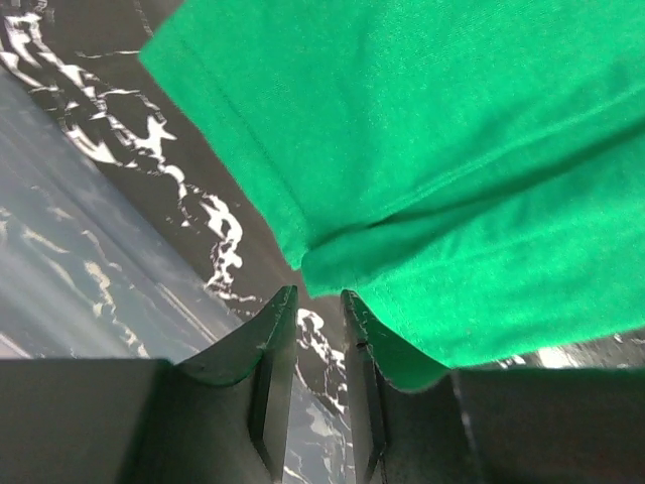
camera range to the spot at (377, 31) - 13.6 cm
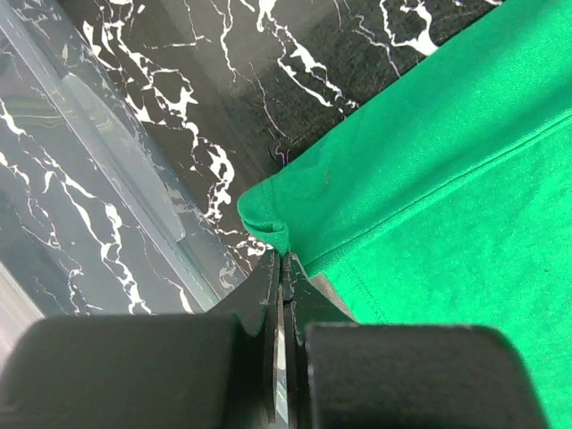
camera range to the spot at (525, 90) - 19.1 cm
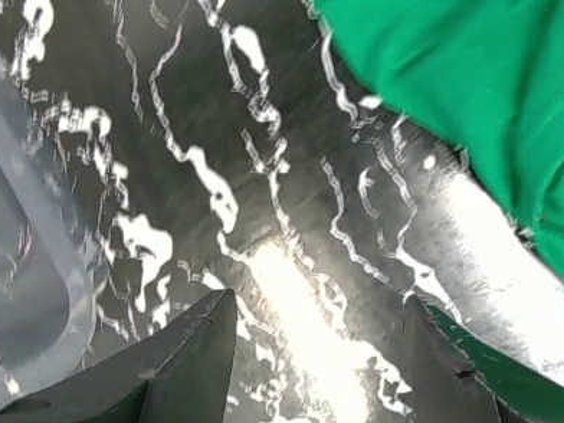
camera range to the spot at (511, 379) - 8.5 cm
